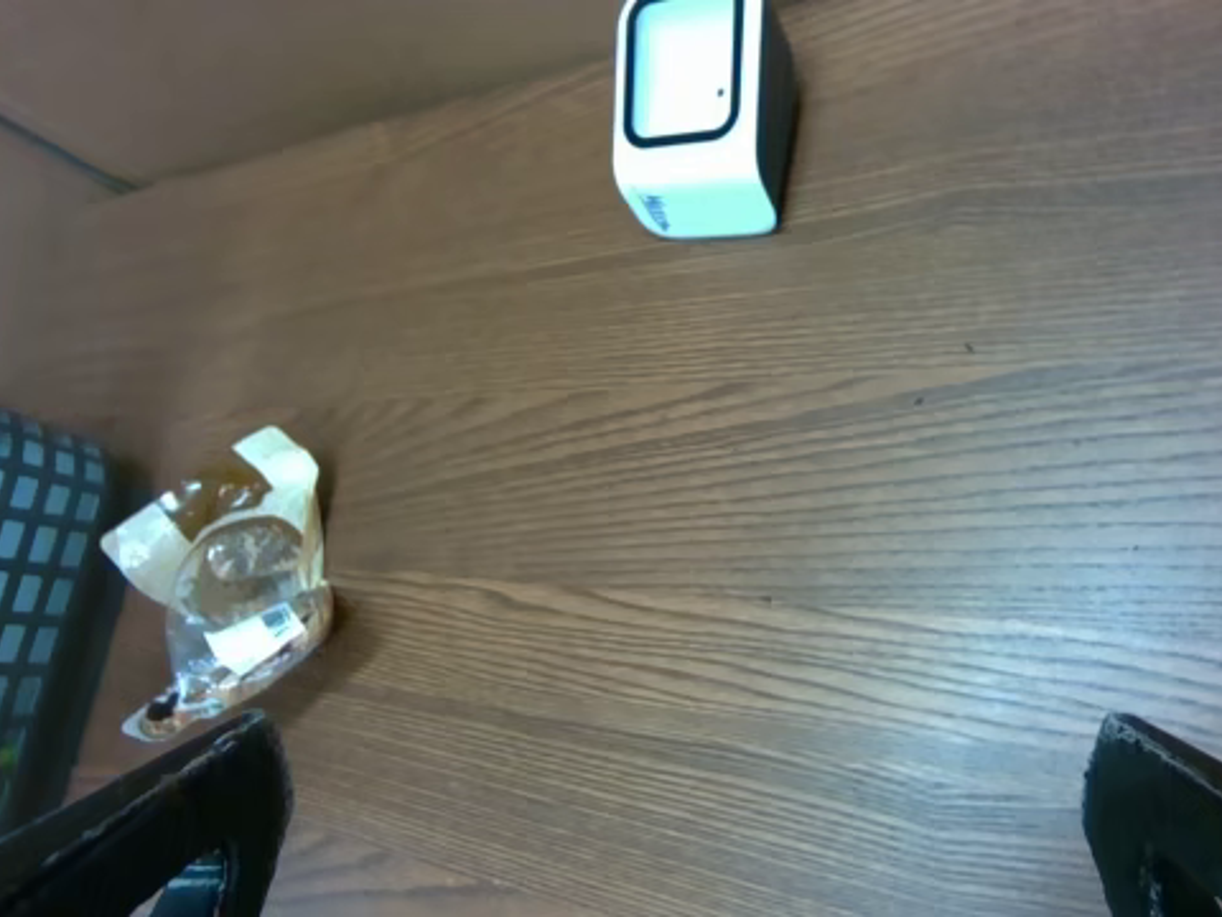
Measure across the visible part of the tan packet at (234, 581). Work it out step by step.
Actual size ≈ 11.1 cm
Opposite edges: (144, 592), (321, 572)
Size in pixels = √((321 - 144)² + (592 - 572)²) = 178 px
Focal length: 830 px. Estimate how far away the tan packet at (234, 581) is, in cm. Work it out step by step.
Depth = focal length · actual size / size in pixels = 830 · 11.1 / 178 = 51.8 cm
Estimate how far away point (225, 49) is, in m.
0.654
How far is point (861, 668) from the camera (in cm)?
38.9
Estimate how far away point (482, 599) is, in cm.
50.2
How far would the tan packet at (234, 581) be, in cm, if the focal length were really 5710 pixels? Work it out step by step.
Depth = focal length · actual size / size in pixels = 5710 · 11.1 / 178 = 356.1 cm
